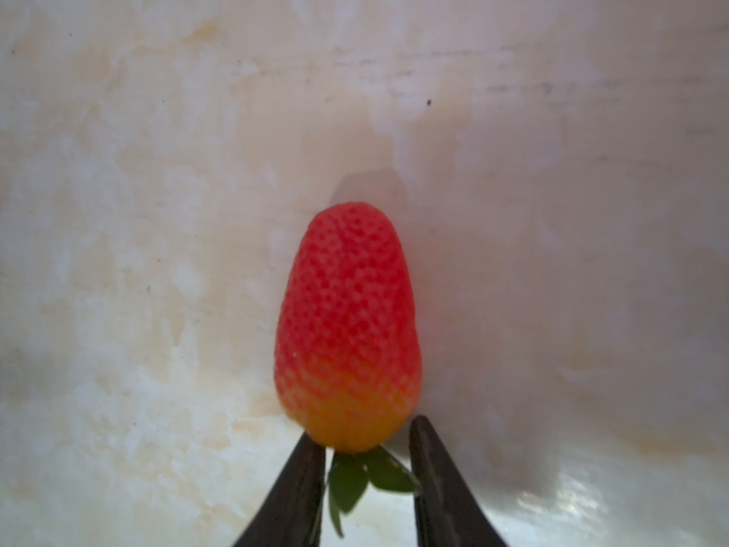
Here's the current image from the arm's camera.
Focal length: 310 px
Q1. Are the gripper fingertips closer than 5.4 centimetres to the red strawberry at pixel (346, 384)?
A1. Yep.

